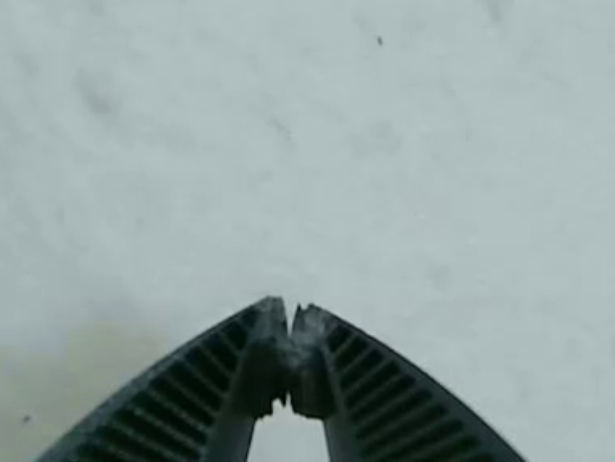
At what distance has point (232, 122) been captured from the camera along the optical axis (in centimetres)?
22.3

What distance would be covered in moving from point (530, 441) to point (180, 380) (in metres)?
0.145

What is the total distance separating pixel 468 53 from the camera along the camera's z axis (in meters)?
0.242

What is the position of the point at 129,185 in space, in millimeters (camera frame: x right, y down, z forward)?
(-52, -13, 214)

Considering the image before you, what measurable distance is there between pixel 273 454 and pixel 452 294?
0.234 feet

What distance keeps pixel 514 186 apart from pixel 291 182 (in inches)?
2.89

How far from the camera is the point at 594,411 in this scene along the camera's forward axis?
22.7 cm

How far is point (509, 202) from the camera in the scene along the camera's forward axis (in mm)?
234

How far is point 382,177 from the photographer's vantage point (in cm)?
22.8

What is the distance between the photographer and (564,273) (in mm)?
233

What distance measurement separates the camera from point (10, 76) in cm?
21.4

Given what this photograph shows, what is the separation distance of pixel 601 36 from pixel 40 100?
0.615 ft

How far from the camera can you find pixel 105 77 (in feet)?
0.718

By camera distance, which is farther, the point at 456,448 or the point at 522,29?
the point at 522,29

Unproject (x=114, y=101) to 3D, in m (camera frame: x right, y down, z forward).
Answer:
(-0.058, -0.039, 0.218)

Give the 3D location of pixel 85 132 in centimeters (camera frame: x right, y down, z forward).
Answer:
(-6.5, -2.9, 21.5)

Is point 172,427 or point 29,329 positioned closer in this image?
point 172,427

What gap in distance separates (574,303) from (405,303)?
56 millimetres

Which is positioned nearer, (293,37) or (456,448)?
(456,448)

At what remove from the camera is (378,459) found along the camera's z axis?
97 millimetres

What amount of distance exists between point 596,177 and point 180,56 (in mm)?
141
